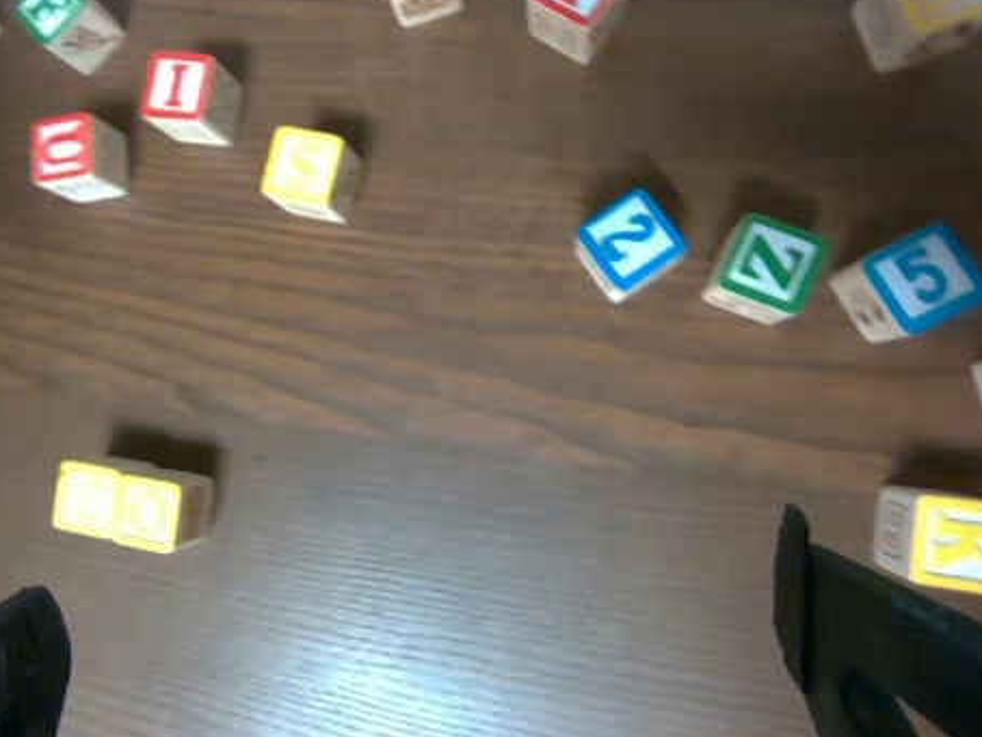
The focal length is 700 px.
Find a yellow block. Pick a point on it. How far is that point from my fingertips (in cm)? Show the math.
Where the fingertips would meet: pixel (398, 628), depth ≈ 9.5 cm
Yellow block: pixel (965, 543), depth ≈ 23.2 cm
Forward = object depth − fingertip depth = 23.2 − 9.5 = 13.7 cm
Right of the fingertips ≈ 18.9 cm
Down from the fingertips ≈ 2.3 cm
Straight-line distance = √(forward² + right² + down²) = √(13.7² + 18.9² + 2.3²) = 23.5 cm
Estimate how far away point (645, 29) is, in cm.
29.4
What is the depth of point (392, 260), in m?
0.312
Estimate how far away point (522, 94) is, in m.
0.304
